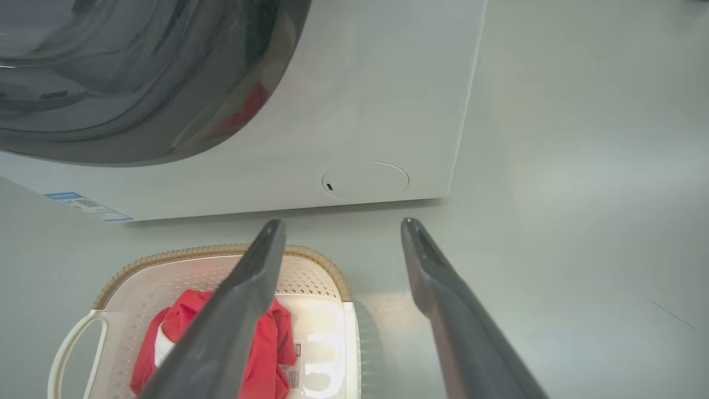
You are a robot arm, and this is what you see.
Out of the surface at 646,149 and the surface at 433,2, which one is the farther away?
The surface at 646,149.
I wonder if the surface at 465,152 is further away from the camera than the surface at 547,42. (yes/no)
No.
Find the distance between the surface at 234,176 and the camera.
35.8 centimetres.
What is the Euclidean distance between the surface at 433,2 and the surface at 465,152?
32.2 centimetres.
